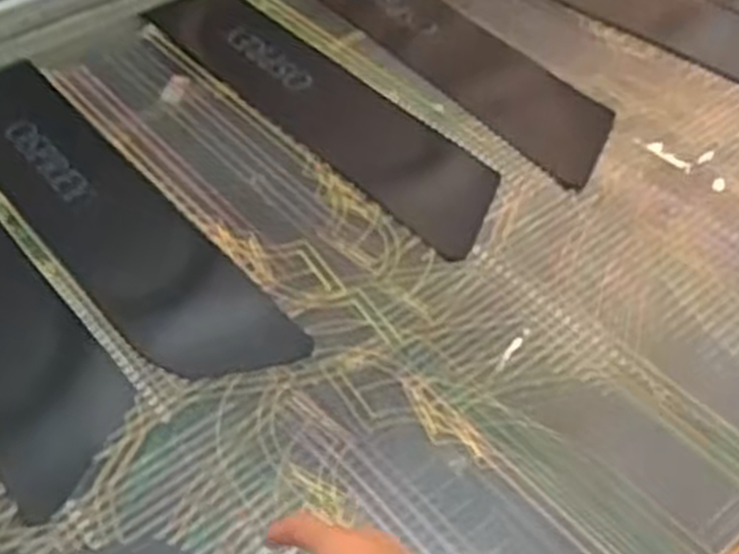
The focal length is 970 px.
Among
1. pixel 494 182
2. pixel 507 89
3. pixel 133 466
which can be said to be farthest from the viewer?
pixel 507 89

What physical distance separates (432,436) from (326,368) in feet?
0.335

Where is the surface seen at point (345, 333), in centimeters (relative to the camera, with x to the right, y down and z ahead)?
(-1.9, 4.5, 78.3)

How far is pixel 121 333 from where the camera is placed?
797 millimetres

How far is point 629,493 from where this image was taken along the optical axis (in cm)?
68.1

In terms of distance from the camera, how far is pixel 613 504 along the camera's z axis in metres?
0.674

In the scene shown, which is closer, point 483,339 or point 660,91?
point 483,339

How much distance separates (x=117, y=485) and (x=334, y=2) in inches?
25.04

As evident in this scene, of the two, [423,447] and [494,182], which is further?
[494,182]

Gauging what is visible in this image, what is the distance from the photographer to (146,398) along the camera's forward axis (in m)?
0.749

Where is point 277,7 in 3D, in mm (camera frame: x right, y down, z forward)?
(-107, -316, 1130)

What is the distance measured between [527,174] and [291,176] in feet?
0.730

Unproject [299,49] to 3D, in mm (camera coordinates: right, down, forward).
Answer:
(-76, -250, 1064)

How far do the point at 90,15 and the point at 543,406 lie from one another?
73.4 centimetres

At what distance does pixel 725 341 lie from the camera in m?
0.777

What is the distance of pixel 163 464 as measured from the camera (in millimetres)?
708

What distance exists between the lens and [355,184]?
903 millimetres

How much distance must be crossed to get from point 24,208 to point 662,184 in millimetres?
596

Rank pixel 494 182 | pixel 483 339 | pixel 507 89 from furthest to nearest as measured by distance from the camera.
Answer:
pixel 507 89, pixel 494 182, pixel 483 339

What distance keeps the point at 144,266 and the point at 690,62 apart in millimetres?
614

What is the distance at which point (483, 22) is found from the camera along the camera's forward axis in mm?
1083

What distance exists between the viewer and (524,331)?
783mm

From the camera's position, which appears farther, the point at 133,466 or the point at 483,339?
the point at 483,339
